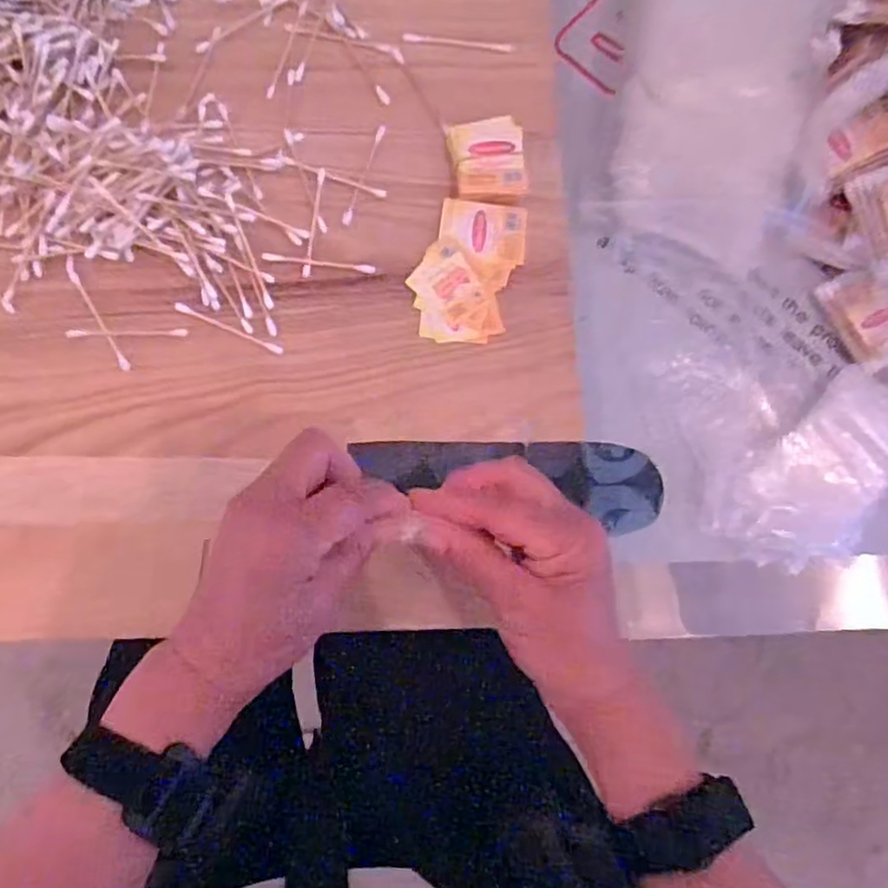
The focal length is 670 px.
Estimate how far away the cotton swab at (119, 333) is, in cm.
40.9
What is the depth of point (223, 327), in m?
0.412
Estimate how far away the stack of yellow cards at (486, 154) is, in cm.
42.5
